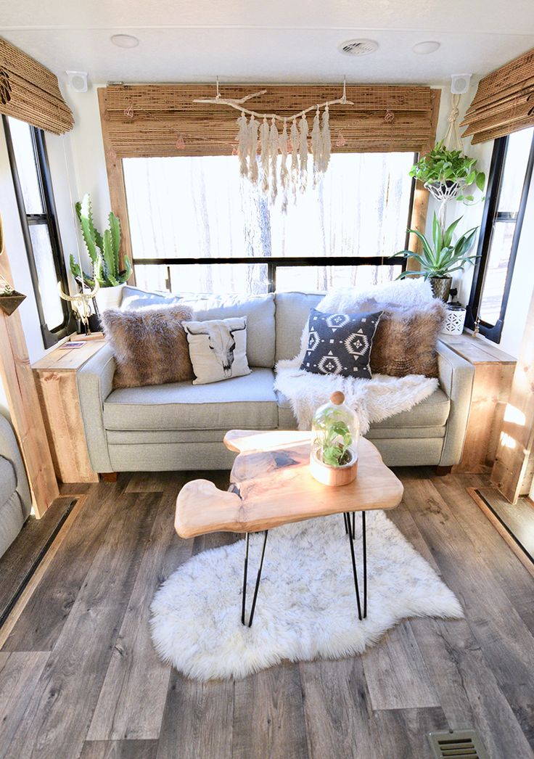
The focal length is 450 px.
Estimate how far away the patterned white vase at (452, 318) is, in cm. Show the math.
Edge pixels: (457, 306), (451, 335)
Actual span: about 18.7 cm
Span in the image = sqrt((457 - 451)^2 + (335 - 306)^2) = 30 px
Depth = focal length * actual span / span in the image = 450 * 18.7 / 30 = 280.5 cm
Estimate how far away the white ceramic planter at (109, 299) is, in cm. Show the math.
Edge pixels: (101, 287), (101, 314)
Actual span: about 17.1 cm
Span in the image = 314 - 287 = 27 px
Depth = focal length * actual span / span in the image = 450 * 17.1 / 27 = 285.0 cm
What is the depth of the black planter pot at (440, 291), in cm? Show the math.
Edge pixels: (444, 276), (444, 302)
Actual span: about 17.2 cm
Span in the image = 302 - 276 = 26 px
Depth = focal length * actual span / span in the image = 450 * 17.2 / 26 = 297.7 cm
